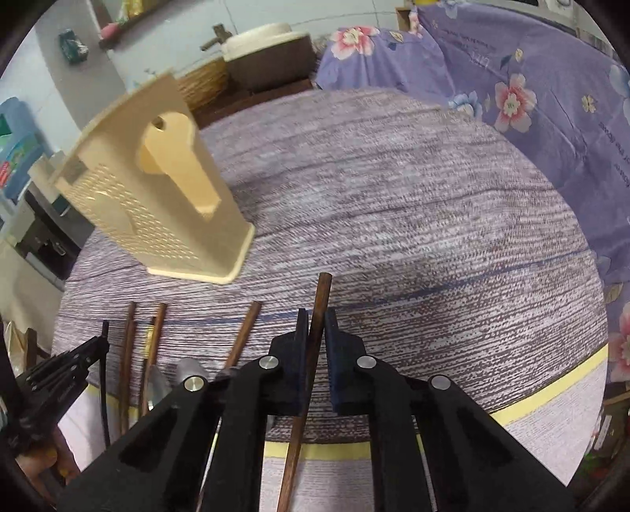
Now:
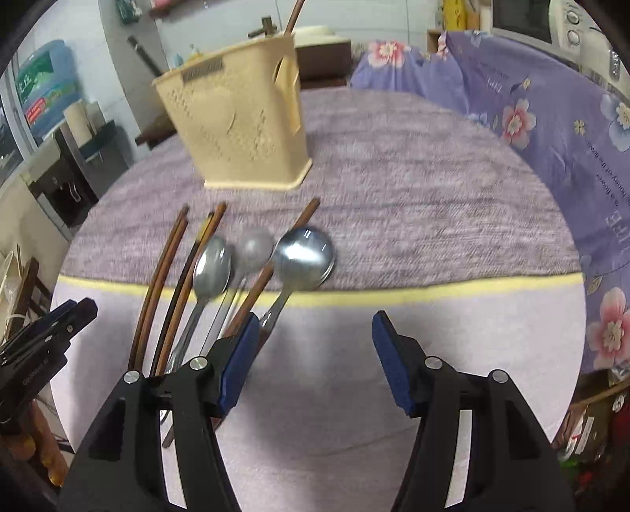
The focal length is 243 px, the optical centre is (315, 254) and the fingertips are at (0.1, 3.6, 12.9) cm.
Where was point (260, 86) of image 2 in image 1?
[130, 182]
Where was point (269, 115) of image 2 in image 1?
[159, 214]
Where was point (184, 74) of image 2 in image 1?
[64, 175]
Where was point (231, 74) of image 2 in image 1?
[98, 171]
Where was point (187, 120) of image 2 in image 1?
[94, 217]
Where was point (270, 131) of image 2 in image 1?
[171, 230]
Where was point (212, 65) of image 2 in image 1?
[77, 164]
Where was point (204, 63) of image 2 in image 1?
[69, 164]
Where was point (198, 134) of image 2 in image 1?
[112, 230]
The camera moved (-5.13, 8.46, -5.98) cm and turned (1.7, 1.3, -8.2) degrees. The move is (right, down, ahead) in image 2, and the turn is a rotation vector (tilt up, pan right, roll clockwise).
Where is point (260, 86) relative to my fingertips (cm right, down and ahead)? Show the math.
Same point in image 1: (130, 182)
Lens distortion: too large to triangulate
Depth: about 15.5 cm
Right of the camera: about -4.4 cm
Down from the camera: about -13.3 cm
Offset = (right, down, depth) - fingertips = (-4.4, -13.3, 15.5) - (0.1, 3.6, 12.9) = (-4.5, -16.9, 2.6) cm
Would the fingertips close on that exact spot? no
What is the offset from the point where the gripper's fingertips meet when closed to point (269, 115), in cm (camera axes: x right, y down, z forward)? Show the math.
Same point in image 1: (159, 214)
Lens distortion: too large to triangulate
Depth: about 17.9 cm
Right of the camera: about -3.9 cm
Down from the camera: about -11.8 cm
Offset = (right, down, depth) - fingertips = (-3.9, -11.8, 17.9) - (0.1, 3.6, 12.9) = (-4.0, -15.4, 5.0) cm
Would the fingertips close on that exact spot? no
